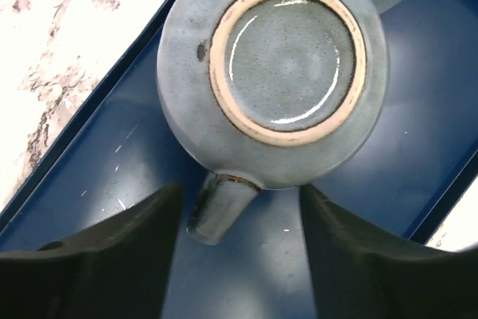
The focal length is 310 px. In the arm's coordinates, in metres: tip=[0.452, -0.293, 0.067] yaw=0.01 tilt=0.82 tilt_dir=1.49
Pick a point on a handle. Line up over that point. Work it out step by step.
Handle: pixel (225, 195)
Where the gripper would land: (240, 188)
Error right in the image ~ -0.007 m
Error up in the image ~ 0.003 m
Image right, in the arm's axes = (cos(yaw), sin(yaw)) = (cos(0.01), sin(0.01)) = (1.000, 0.010)
Image up, in the arm's axes = (-sin(yaw), cos(yaw)) = (-0.010, 1.000)
Move = error right * image right + error up * image up = -0.007 * (1.000, 0.010) + 0.003 * (-0.010, 1.000) = (-0.007, 0.003) m
New position = tip + move = (0.452, -0.293) + (-0.007, 0.003) = (0.445, -0.290) m
Length of the move = sqrt((-0.007)**2 + 0.003**2) = 0.008 m
Lined up before moving (within 0.02 m)? 0.008 < 0.02, so yes
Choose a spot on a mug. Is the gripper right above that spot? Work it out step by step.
Mug: pixel (272, 59)
Where the gripper would land: (240, 188)
Error right in the image ~ 0.009 m
Error up in the image ~ 0.051 m
Image right, in the arm's axes = (cos(yaw), sin(yaw)) = (cos(0.01), sin(0.01)) = (1.000, 0.010)
Image up, in the arm's axes = (-sin(yaw), cos(yaw)) = (-0.010, 1.000)
Move = error right * image right + error up * image up = 0.009 * (1.000, 0.010) + 0.051 * (-0.010, 1.000) = (0.008, 0.051) m
New position = tip + move = (0.452, -0.293) + (0.008, 0.051) = (0.460, -0.242) m
Length of the move = sqrt(0.008**2 + 0.051**2) = 0.052 m
Lined up (within 0.02 m)? 0.052 >= 0.02, so no
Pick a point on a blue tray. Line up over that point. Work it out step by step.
Blue tray: pixel (246, 285)
Where the gripper would land: (240, 188)
Error right in the image ~ 0.007 m
Error up in the image ~ -0.073 m
Image right, in the arm's axes = (cos(yaw), sin(yaw)) = (cos(0.01), sin(0.01)) = (1.000, 0.010)
Image up, in the arm's axes = (-sin(yaw), cos(yaw)) = (-0.010, 1.000)
Move = error right * image right + error up * image up = 0.007 * (1.000, 0.010) + (-0.073) * (-0.010, 1.000) = (0.008, -0.073) m
New position = tip + move = (0.452, -0.293) + (0.008, -0.073) = (0.460, -0.366) m
Length of the move = sqrt(0.008**2 + (-0.073)**2) = 0.073 m
Lined up before moving (within 0.02 m)? 0.073 >= 0.02, so no
